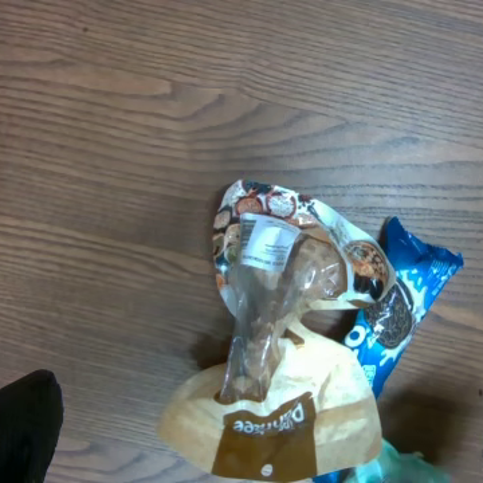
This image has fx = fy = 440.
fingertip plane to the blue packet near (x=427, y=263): 192 mm
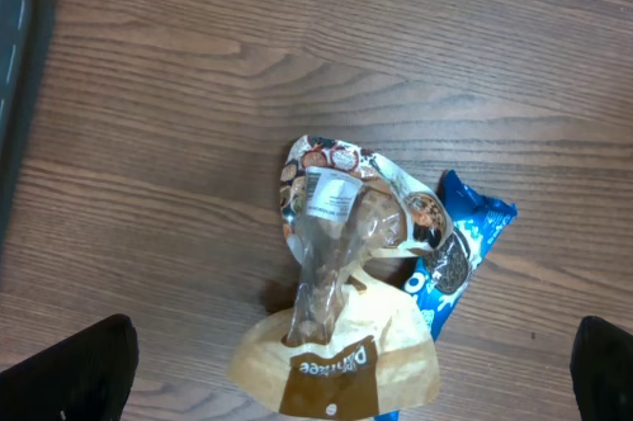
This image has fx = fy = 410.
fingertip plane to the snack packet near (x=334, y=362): 138 mm
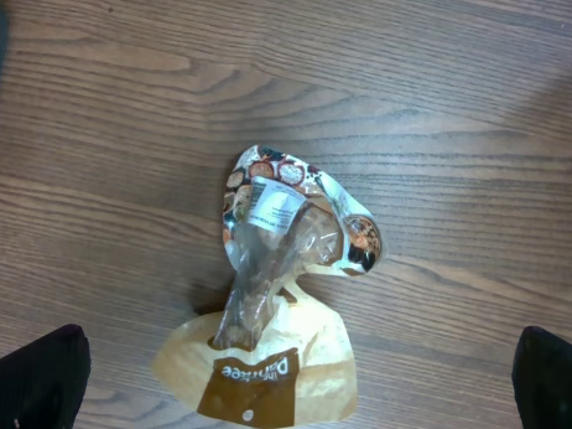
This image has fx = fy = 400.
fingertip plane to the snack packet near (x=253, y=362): 139 mm
